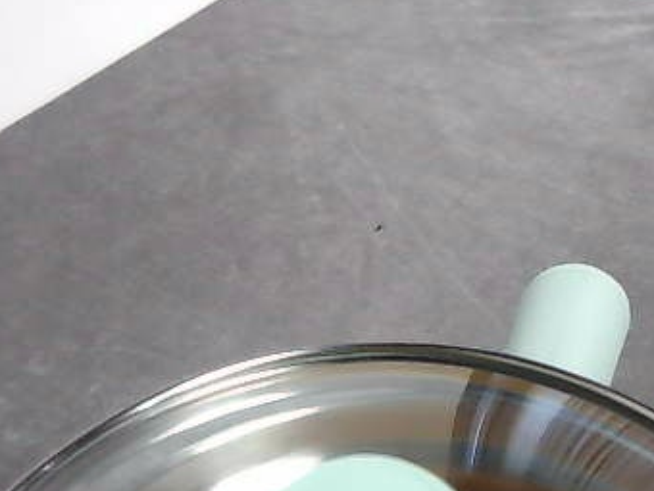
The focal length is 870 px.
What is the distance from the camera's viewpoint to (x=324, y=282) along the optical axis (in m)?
0.450

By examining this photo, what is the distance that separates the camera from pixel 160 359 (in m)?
0.414

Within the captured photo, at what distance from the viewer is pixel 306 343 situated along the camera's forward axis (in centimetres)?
41.5

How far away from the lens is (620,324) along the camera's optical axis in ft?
0.774

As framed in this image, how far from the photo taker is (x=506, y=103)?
0.584 meters

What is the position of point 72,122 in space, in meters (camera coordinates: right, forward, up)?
(-0.172, 0.614, 0.082)

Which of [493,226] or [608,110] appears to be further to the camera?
[608,110]

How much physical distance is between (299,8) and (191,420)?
60.1cm

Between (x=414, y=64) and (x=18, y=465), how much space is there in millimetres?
400

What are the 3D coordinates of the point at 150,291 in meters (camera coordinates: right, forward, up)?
(-0.091, 0.456, -0.024)

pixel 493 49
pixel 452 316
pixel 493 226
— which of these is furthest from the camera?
pixel 493 49

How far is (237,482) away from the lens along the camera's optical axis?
183mm

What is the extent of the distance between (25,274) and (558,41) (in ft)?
1.333

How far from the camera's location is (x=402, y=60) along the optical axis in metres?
0.647

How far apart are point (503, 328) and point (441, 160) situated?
0.505 ft

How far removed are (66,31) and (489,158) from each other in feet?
1.049

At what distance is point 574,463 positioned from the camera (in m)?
0.173

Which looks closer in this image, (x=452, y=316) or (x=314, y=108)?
(x=452, y=316)

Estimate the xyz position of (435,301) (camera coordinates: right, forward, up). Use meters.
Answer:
(0.054, 0.431, -0.028)

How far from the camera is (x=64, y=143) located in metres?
0.591

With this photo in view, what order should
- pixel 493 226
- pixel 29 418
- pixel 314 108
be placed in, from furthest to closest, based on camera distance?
1. pixel 314 108
2. pixel 493 226
3. pixel 29 418

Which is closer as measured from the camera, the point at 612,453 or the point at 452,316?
the point at 612,453

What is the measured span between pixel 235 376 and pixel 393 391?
3.5 cm
